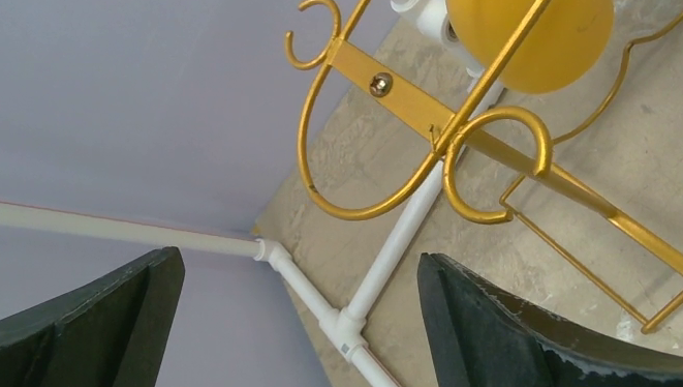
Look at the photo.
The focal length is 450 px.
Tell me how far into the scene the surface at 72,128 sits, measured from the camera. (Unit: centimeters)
Around 52.4 cm.
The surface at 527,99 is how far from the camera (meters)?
The camera is 0.471 m from the surface at 527,99.
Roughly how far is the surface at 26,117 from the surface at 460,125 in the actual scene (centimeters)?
Looks like 53.5 cm.
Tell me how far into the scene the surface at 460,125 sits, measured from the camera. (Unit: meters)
That's 0.140 m.
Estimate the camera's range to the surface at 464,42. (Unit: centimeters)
Depth: 25.7 cm.
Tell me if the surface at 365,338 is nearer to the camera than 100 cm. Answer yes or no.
Yes.
